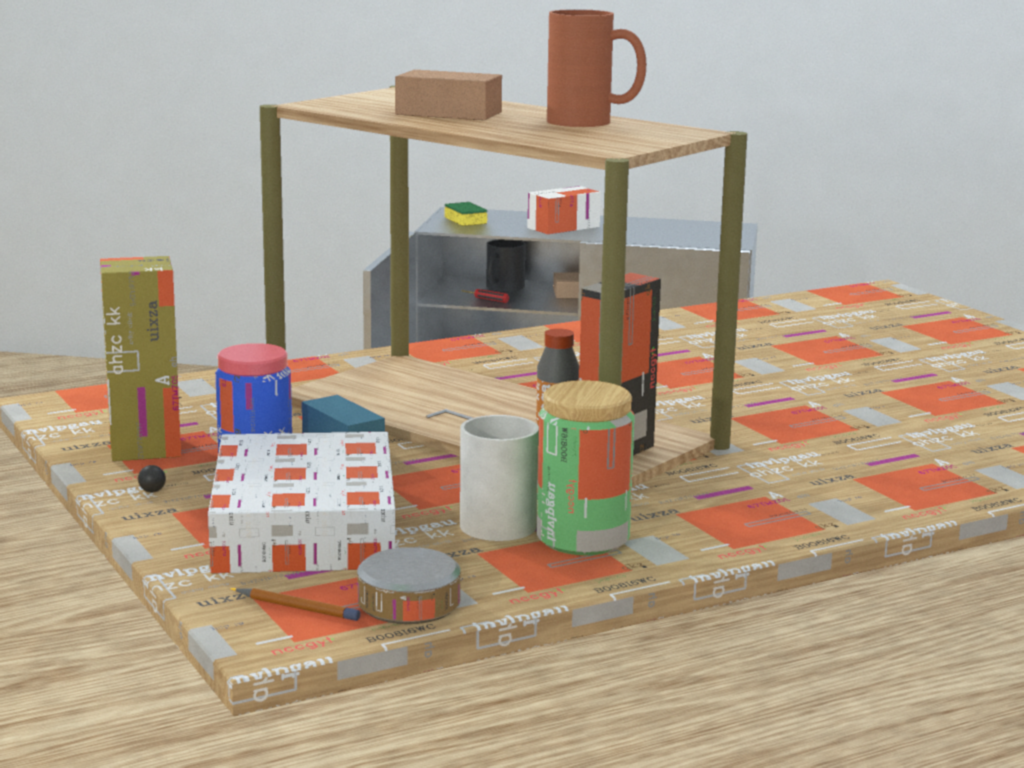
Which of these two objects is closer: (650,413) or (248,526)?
(248,526)

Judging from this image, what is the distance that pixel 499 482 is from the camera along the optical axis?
158.9 centimetres

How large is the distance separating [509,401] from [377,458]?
33.8 centimetres

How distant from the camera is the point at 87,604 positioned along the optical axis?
11.509ft

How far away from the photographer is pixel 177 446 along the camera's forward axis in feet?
5.90

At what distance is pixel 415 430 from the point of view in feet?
6.10

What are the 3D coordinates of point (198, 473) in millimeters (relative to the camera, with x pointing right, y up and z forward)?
(-311, -89, 1758)

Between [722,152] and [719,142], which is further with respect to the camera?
[722,152]

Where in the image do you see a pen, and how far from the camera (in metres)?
(300,603), 1.455 metres

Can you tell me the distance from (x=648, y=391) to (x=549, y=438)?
0.859 feet

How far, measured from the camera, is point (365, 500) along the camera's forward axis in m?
1.54

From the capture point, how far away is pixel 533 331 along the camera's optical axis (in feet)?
7.44

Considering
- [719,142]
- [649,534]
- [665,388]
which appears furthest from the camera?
[665,388]

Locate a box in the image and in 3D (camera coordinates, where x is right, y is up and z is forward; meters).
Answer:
(300,502), at (-0.183, -0.103, 1.536)

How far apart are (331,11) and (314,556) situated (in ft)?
11.04

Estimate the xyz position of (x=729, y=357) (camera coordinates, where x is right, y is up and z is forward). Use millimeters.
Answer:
(223, 27, 1818)

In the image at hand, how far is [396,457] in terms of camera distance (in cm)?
181.1

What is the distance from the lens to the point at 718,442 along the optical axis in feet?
6.05

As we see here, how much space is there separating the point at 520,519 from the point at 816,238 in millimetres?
3169
